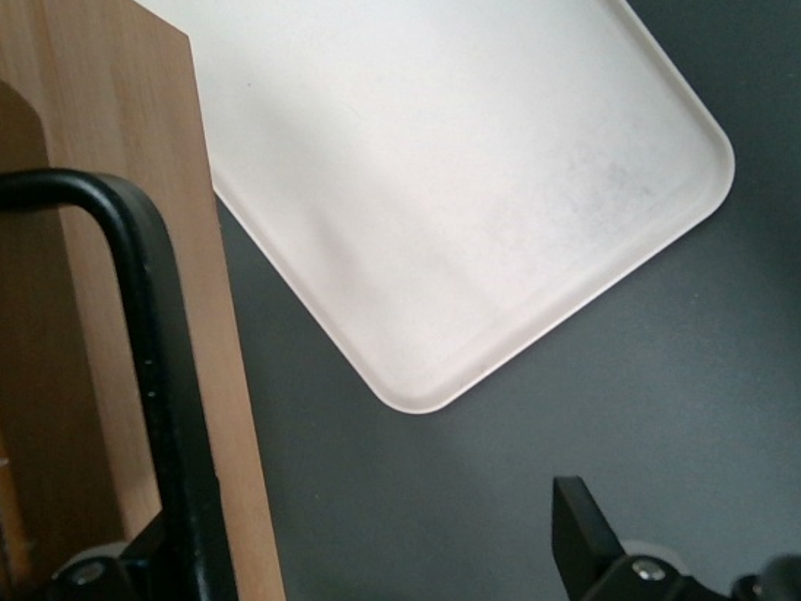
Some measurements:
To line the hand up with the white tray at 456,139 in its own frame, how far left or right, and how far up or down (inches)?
The in-plane displacement from the gripper axis to the white tray at 456,139 amounts to 1.3 in right and 4.9 in up.
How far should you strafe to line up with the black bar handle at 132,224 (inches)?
In the left-right direction, the black bar handle at 132,224 is displaced from the claw by 1.8 in left.
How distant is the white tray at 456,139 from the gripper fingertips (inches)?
The straight-line distance between the gripper tips and the white tray at 456,139 is 10.1 in.
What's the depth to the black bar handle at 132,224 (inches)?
The range from the camera to the black bar handle at 132,224 is 4.3 in.
